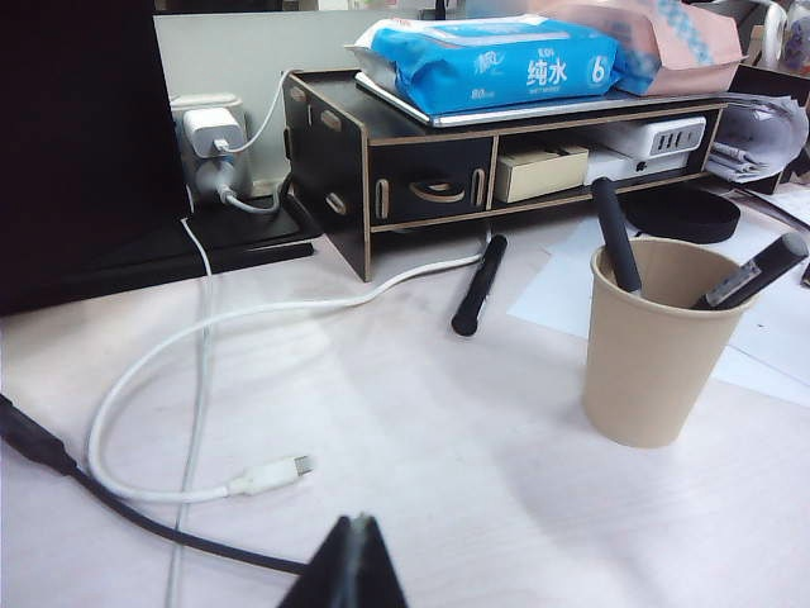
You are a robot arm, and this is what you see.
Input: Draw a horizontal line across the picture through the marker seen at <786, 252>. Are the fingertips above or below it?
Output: below
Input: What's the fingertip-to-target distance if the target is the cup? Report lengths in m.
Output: 0.21
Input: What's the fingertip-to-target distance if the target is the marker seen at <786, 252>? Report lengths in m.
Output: 0.21
